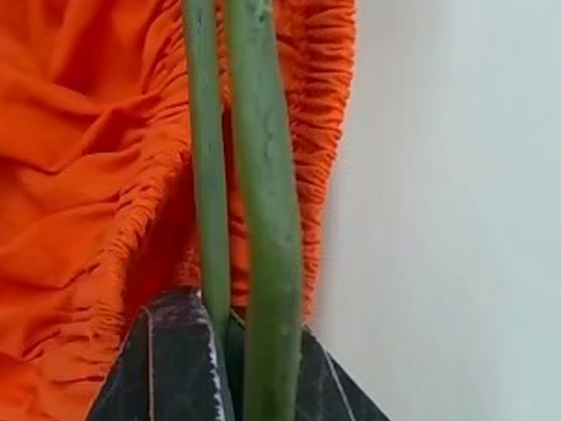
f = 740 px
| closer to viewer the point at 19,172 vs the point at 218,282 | the point at 218,282 |
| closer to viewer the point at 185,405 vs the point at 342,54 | the point at 185,405 |
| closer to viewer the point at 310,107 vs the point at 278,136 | the point at 278,136 |
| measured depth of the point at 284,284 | 6.4 cm |
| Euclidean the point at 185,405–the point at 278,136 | 2.5 cm |
